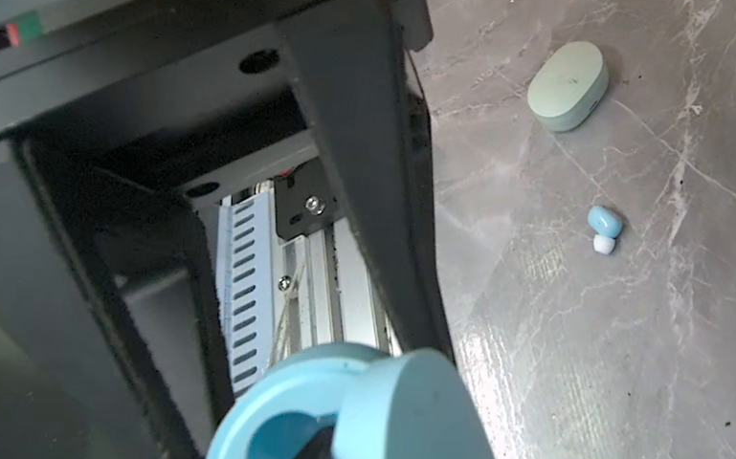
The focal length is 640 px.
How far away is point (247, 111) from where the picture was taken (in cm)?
16.0

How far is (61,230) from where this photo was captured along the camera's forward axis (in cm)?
12.9

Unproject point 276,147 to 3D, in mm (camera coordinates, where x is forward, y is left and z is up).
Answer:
(171, 21, 20)

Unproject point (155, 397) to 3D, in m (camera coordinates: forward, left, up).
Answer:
(0.137, 0.034, -0.025)

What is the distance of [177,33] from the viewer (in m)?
0.123

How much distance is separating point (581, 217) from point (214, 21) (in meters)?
0.303

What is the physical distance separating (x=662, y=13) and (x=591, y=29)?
0.052 m

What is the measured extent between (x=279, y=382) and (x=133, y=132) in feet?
0.178

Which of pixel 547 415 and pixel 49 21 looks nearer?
pixel 49 21

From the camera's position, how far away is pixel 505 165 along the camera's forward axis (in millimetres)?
426

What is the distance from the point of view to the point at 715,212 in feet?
1.093

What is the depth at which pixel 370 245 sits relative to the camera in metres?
0.125

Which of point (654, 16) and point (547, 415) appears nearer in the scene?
point (547, 415)

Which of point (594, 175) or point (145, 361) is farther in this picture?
point (594, 175)

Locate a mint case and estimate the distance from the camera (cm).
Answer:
[567,88], 39.2 cm

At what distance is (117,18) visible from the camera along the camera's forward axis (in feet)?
0.415

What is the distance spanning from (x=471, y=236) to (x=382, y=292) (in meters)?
0.300

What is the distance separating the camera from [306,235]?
0.498 m
